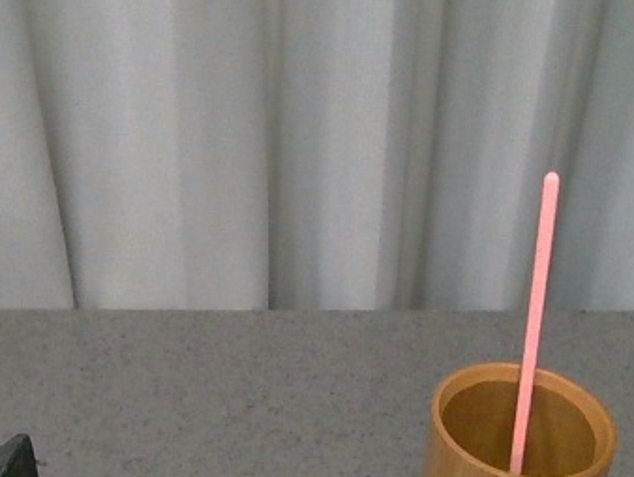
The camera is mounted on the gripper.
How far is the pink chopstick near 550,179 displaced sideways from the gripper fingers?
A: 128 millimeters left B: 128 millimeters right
B
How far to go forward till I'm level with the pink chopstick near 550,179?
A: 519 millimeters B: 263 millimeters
B
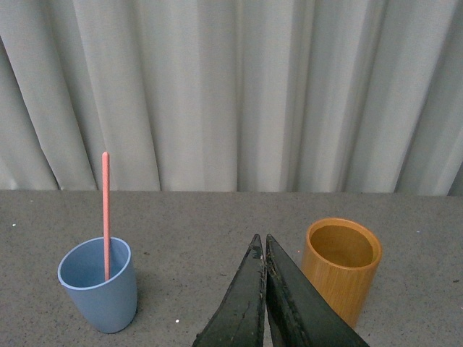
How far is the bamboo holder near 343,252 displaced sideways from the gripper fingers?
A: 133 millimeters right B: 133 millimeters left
A
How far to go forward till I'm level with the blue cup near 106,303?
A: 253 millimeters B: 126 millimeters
B
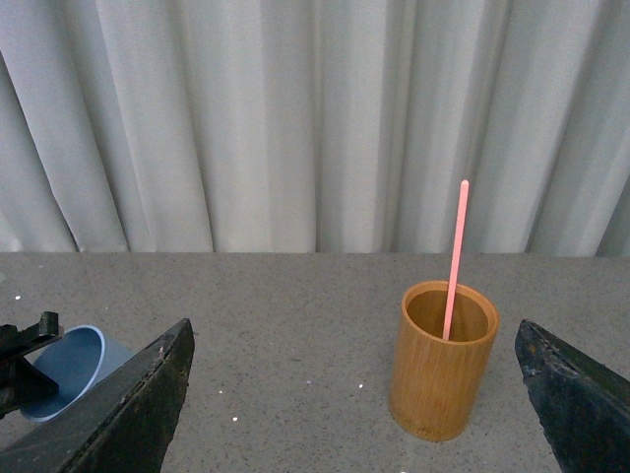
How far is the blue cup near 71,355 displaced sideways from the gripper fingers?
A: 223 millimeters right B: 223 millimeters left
B
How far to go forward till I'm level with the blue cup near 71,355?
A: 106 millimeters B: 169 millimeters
B
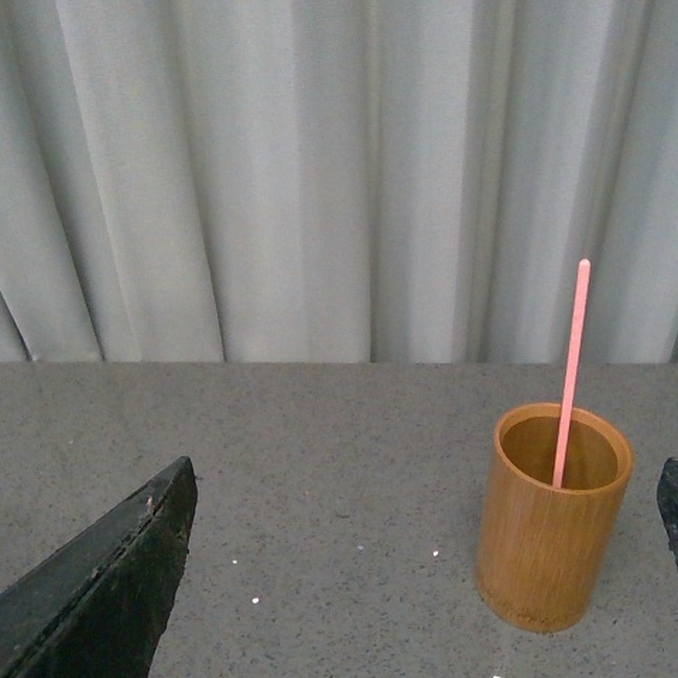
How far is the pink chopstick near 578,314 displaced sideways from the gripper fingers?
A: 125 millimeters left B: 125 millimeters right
B
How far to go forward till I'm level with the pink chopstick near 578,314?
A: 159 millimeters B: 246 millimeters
B
